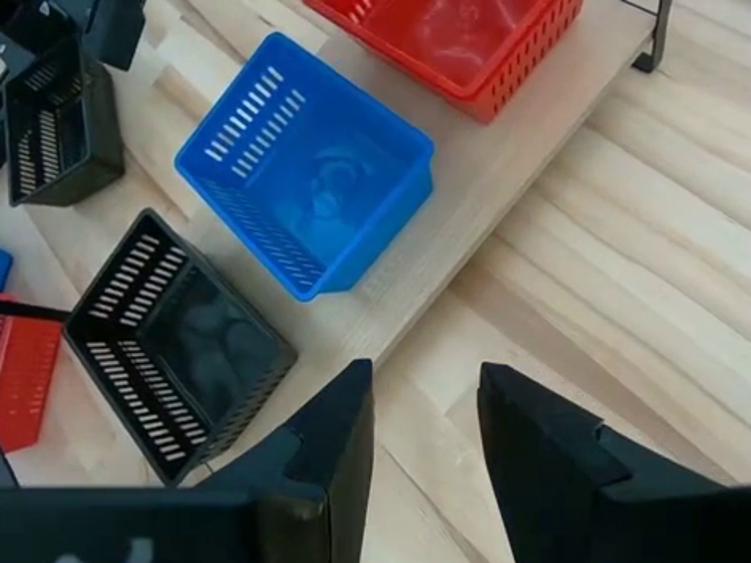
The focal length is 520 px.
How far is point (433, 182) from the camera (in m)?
0.339
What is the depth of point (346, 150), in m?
0.365
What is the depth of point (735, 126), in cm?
31.7
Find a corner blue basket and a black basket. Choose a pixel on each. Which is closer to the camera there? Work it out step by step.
Corner blue basket: at (303, 159), depth: about 37.6 cm
Black basket: at (45, 151), depth: about 55.0 cm
Comparison: 37.6 < 55.0
Closer to the camera: corner blue basket
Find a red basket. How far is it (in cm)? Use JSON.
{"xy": [2, 344], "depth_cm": 45.9}
